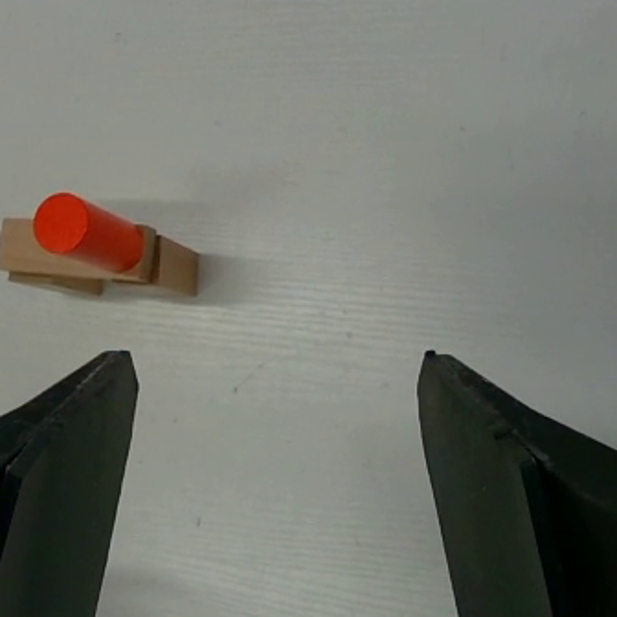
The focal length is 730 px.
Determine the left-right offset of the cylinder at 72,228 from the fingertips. Maybe 77 mm left.
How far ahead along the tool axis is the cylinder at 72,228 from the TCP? The cylinder at 72,228: 110 mm.
